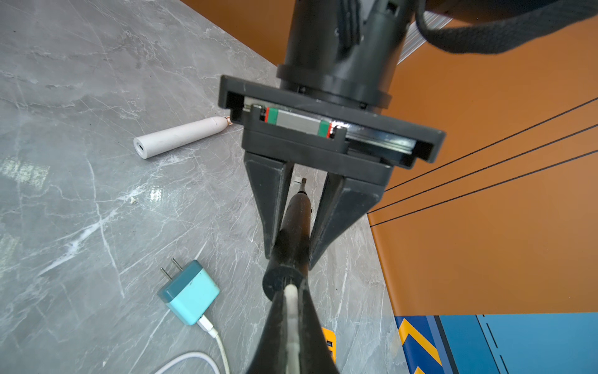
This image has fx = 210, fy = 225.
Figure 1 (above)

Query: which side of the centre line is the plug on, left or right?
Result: left
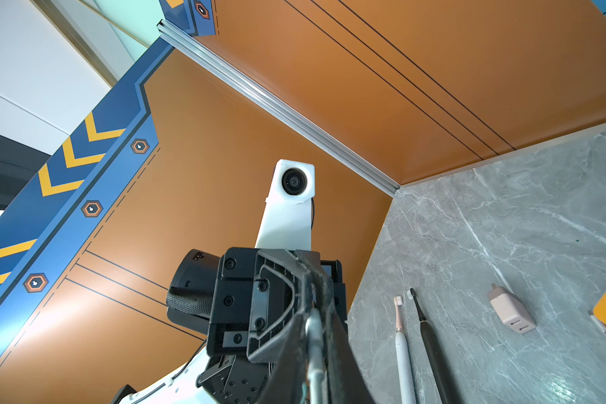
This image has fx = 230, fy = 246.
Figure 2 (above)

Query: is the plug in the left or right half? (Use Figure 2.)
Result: right
